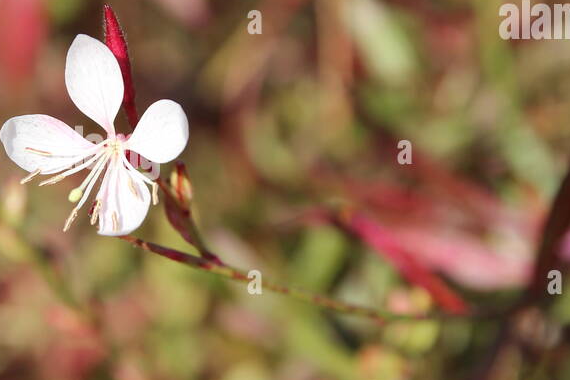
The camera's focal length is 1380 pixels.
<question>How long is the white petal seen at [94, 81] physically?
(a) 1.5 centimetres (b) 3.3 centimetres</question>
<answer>a</answer>
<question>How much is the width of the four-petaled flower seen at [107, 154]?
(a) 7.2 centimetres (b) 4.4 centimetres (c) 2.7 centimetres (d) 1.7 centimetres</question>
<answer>c</answer>
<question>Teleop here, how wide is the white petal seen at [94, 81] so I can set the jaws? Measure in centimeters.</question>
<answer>0.8 centimetres</answer>
